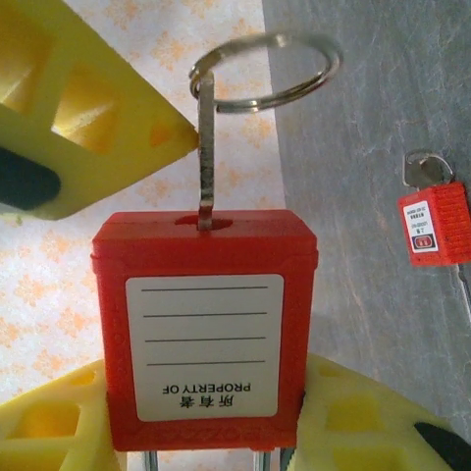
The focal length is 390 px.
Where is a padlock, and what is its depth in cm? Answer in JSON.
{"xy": [440, 235], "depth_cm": 21.4}
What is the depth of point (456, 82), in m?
0.211
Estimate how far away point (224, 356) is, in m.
0.069
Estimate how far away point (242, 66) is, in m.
0.622
